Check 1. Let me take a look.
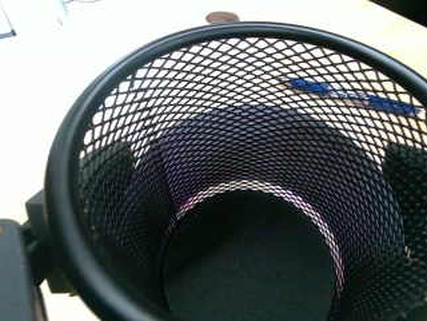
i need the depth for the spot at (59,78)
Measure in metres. About 0.319 meters
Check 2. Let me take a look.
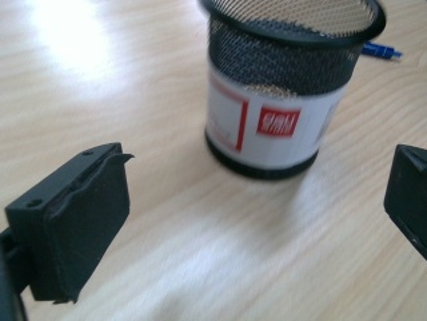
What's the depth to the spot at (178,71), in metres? About 0.260 meters
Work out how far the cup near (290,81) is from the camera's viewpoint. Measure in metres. About 0.136 meters
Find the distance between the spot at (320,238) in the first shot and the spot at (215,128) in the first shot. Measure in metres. About 0.069 meters
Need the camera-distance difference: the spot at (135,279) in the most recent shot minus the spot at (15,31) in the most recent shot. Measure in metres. About -0.145 meters
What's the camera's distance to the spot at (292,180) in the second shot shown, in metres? About 0.187 meters
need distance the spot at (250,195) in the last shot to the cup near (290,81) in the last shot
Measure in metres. About 0.076 meters
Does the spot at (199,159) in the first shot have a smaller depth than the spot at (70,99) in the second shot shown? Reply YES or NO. YES
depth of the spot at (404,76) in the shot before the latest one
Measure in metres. About 0.066 meters
